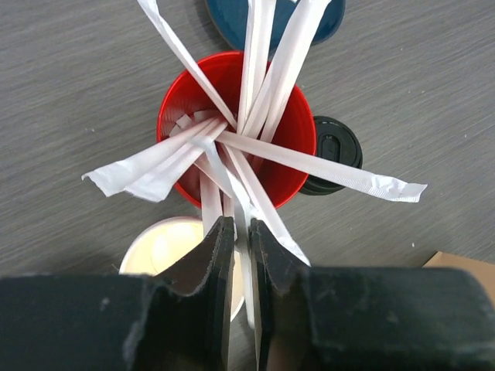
Q: Is the gripper to the left of the blue dish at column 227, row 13 in the image? (yes/no)
A: no
Q: In this wrist-cam shot, is the red cup on the left or the right side of the fingers?
A: left
Q: Along the gripper's axis, how far is the red cup ahead of the jaws?
A: 106 millimeters
